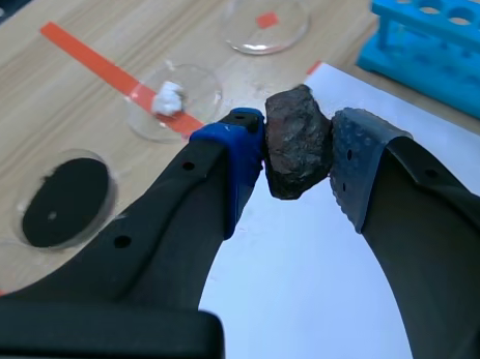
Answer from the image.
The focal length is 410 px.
the rough dark mineral grasp width (cm)	2.3
the rough dark mineral measured length (cm)	4.0
the rough dark mineral depth value (cm)	13.3
